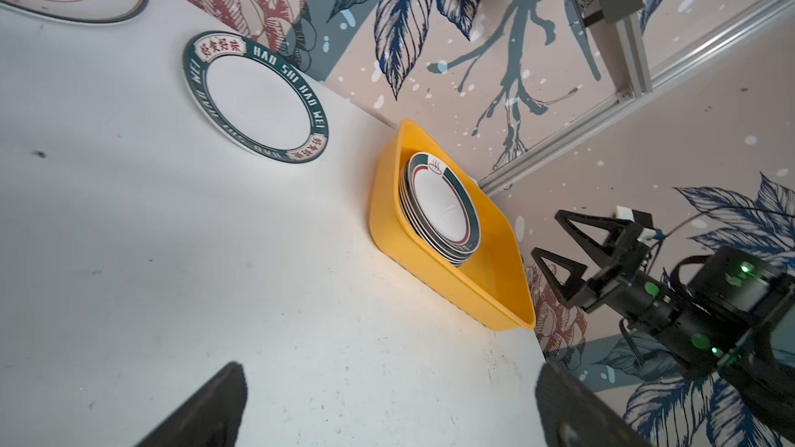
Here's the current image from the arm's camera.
Q1. To reach the yellow plastic bin at x=489, y=303, which way would the plate at x=254, y=96 need to slide across the image, right or left?
A1. right

Q2. The yellow plastic bin at x=489, y=303 is the goal: which vertical direction on screen gets the plate at x=254, y=96 there?
A2. down

